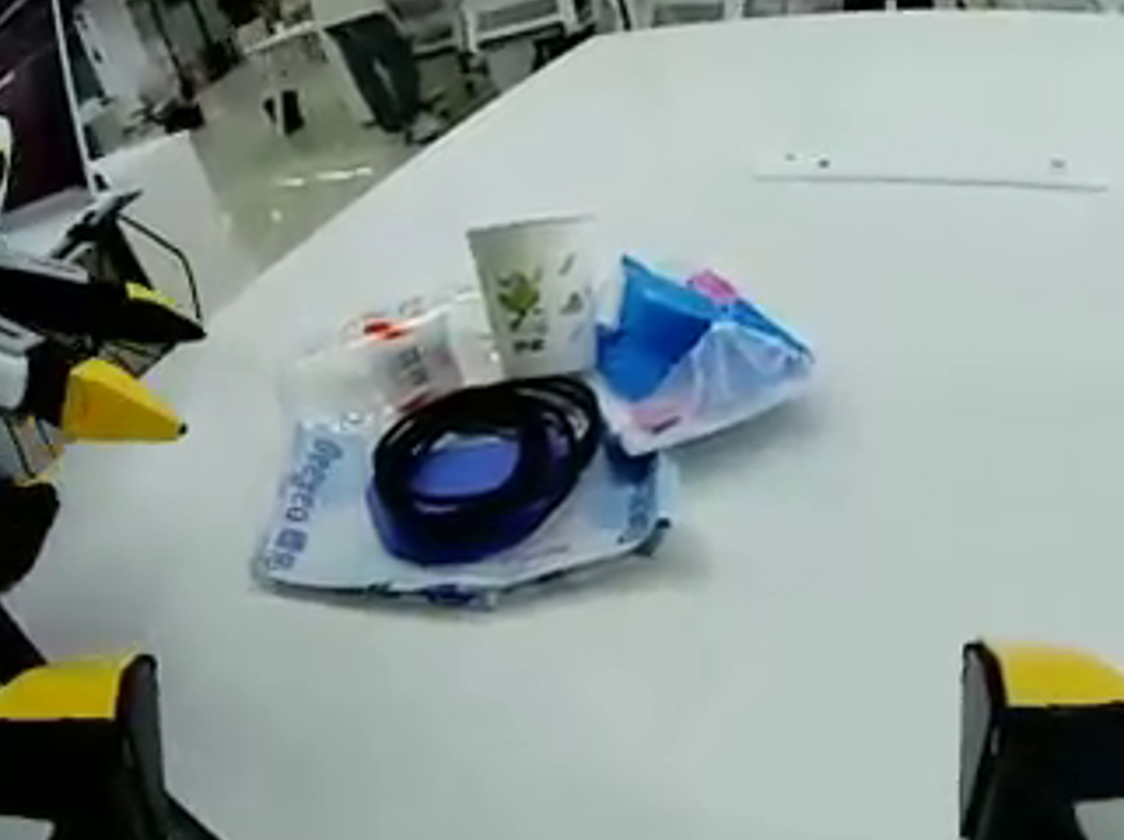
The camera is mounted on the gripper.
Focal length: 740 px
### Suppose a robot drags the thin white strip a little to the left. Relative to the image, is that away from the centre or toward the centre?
toward the centre

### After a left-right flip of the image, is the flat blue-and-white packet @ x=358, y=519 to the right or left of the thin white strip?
right

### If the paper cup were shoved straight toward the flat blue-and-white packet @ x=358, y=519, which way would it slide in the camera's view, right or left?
left

